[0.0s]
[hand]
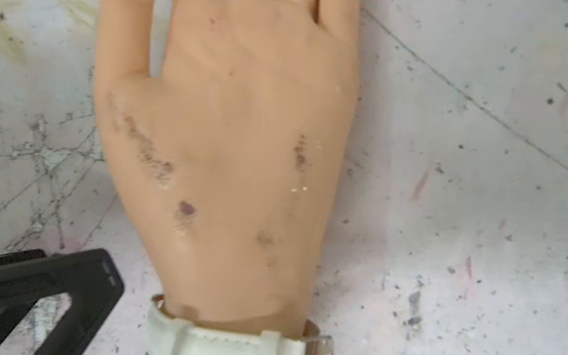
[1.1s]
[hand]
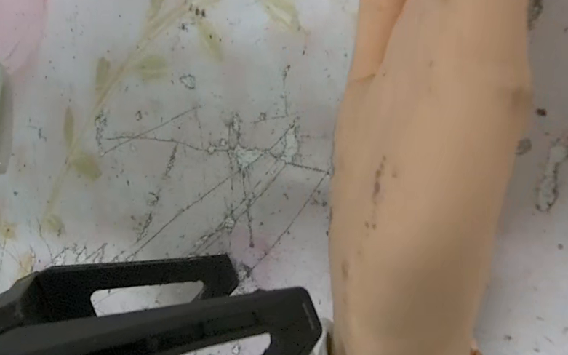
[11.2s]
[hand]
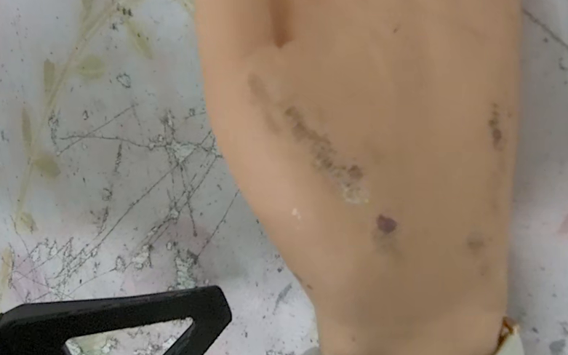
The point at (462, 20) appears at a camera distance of 120mm.
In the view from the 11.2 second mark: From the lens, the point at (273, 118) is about 107mm away.
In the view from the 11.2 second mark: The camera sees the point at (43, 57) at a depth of 288mm.
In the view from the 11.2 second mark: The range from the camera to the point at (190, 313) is 197mm.
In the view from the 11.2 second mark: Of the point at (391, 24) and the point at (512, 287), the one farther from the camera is the point at (512, 287).
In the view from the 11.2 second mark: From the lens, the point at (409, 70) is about 116mm away.
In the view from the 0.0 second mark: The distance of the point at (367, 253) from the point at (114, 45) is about 111mm.
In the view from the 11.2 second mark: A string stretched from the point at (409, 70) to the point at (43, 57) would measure 247mm.
